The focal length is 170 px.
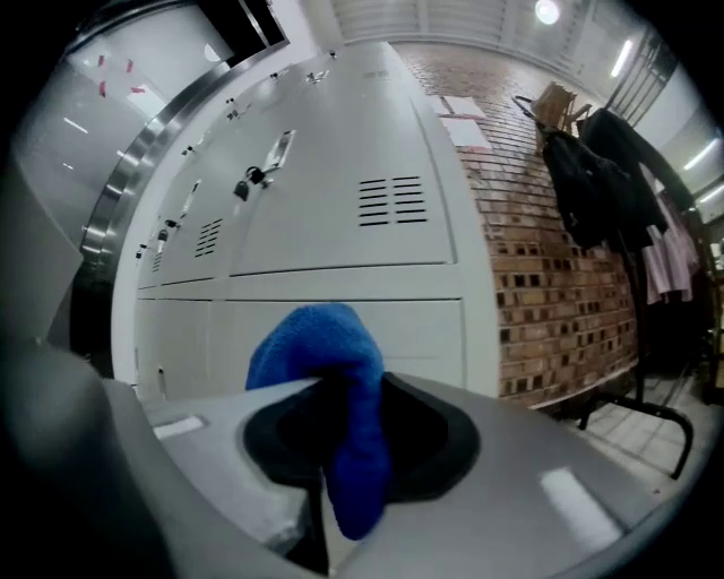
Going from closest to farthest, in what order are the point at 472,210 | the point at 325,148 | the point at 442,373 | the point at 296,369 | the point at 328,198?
the point at 296,369 → the point at 442,373 → the point at 472,210 → the point at 328,198 → the point at 325,148

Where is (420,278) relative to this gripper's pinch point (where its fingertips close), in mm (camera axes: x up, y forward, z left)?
(61, 31, -54)

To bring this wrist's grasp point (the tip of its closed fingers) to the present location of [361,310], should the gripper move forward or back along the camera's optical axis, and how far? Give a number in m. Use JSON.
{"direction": "forward", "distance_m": 0.036}

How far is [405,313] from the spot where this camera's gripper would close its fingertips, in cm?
5.9

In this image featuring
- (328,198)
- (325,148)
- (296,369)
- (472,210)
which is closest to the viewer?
(296,369)

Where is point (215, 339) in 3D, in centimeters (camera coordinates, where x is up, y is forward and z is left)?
(-6.7, 17.4, 19.0)

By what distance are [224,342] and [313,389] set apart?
173 millimetres

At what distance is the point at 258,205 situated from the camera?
0.200 m

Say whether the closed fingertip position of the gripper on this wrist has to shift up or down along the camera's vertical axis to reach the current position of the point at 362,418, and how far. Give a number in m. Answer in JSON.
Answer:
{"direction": "down", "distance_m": 0.029}

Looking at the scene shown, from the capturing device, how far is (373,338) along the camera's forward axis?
136 mm

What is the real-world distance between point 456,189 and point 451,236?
5.7 centimetres

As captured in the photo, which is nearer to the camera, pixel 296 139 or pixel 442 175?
pixel 442 175

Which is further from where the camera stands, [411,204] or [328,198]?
[328,198]

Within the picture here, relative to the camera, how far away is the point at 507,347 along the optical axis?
0.457 m

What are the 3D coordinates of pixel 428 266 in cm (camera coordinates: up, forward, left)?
(1.8, 13.8, -5.5)

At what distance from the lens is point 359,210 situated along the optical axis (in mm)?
163

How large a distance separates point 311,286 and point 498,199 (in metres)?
0.818

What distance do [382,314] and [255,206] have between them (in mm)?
224

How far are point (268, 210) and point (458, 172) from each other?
23.0cm

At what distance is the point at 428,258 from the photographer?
140 mm

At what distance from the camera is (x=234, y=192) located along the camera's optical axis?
6.47 inches

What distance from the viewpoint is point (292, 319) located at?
0.089 meters

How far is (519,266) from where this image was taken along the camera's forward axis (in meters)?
0.494

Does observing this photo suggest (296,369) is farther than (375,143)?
No

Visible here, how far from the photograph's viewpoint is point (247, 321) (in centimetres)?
16.7

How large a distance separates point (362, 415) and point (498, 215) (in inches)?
31.21

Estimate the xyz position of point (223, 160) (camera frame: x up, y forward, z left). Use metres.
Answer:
(0.299, 0.274, 0.326)
